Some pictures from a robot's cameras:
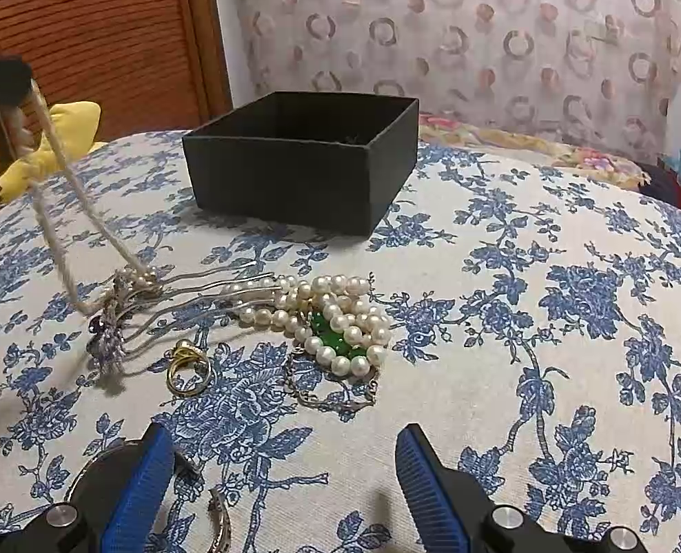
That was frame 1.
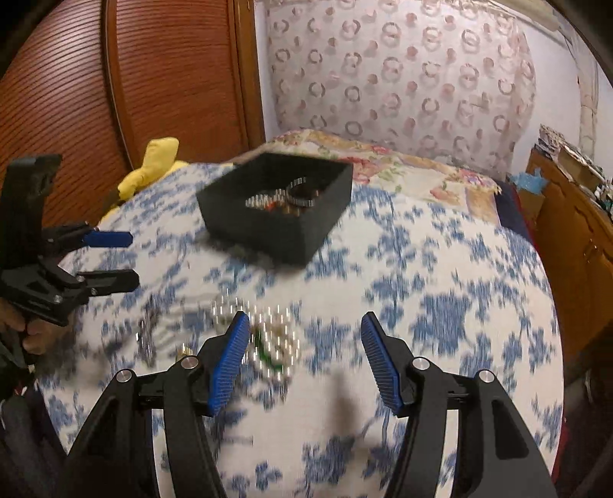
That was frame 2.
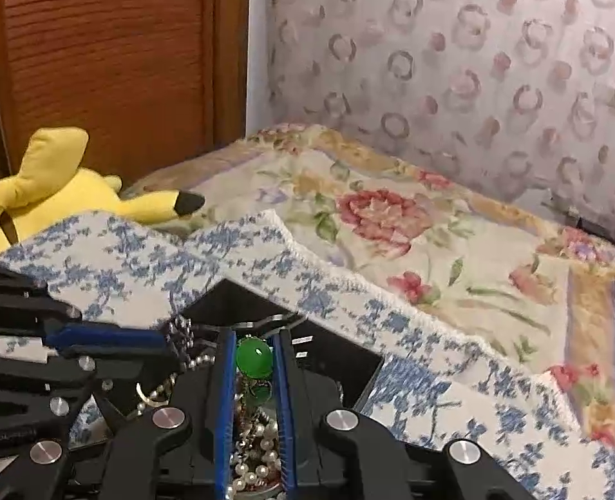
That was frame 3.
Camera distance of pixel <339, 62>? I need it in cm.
192.9

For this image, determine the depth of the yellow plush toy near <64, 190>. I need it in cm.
59.7

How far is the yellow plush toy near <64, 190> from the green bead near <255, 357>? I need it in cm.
64.6

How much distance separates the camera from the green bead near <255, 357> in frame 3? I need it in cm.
11.5

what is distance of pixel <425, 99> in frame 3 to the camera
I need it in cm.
181.5

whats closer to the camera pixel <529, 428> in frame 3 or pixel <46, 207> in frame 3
pixel <529, 428> in frame 3

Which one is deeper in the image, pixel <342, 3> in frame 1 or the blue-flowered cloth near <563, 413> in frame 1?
pixel <342, 3> in frame 1

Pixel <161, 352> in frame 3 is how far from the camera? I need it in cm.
16.6

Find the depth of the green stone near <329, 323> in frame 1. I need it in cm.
18.3

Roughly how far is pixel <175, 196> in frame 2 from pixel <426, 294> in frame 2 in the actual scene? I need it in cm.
39.1

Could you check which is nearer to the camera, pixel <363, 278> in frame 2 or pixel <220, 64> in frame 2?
pixel <363, 278> in frame 2

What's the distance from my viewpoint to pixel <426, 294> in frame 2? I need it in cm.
18.7

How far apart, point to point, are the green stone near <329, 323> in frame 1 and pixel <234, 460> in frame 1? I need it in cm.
7.1

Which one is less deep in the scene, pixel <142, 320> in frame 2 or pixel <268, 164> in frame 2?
pixel <142, 320> in frame 2

